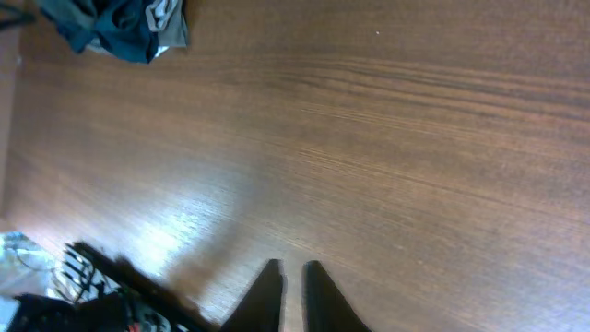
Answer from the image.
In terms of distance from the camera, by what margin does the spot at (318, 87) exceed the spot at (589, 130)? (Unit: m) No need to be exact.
0.11 m
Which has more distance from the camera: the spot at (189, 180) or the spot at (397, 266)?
the spot at (189, 180)
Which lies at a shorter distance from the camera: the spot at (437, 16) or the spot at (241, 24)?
the spot at (437, 16)
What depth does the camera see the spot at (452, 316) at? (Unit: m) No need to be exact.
0.26 m
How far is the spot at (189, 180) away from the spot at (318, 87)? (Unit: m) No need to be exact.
0.22 m
